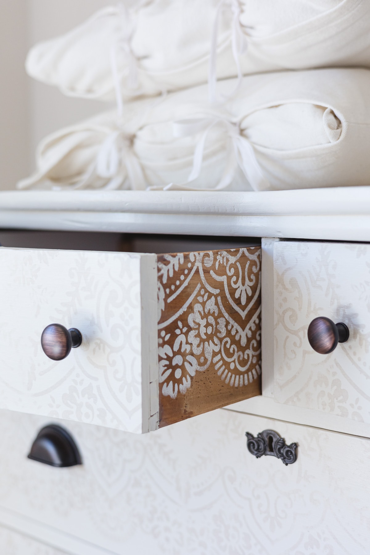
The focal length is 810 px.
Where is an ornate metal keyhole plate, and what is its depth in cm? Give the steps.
Location: (271, 446)
Edges: (247, 438), (296, 455)
Size in the image = sqrt((296 - 247)^2 + (455 - 438)^2) = 52 px
True size ≈ 4.8 cm
Depth = focal length * true size / size in the image = 810 * 4.8 / 52 = 74.8 cm
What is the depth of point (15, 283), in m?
0.655
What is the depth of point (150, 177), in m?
0.966
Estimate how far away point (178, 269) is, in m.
0.625
